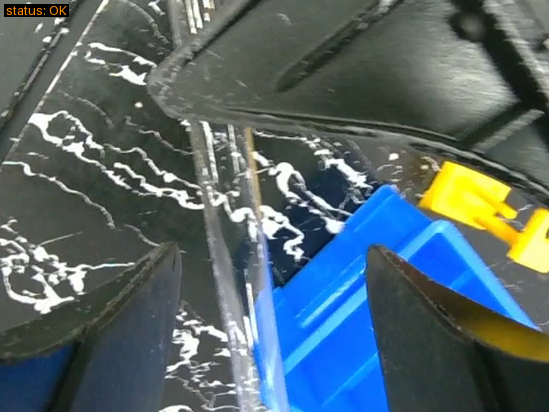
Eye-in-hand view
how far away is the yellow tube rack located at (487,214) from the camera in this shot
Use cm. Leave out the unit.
43.9

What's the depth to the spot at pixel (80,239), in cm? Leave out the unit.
35.9

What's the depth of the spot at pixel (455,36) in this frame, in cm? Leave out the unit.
10.5

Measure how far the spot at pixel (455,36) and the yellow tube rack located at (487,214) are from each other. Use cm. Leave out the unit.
37.4

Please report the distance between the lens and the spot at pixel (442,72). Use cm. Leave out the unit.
10.8

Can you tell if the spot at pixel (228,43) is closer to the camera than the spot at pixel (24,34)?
Yep.

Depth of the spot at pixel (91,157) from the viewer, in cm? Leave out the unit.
33.5

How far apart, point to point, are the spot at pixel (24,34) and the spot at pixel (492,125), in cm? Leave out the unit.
29.0

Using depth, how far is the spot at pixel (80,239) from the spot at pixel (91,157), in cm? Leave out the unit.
6.7

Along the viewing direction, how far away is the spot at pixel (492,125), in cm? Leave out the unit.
10.6

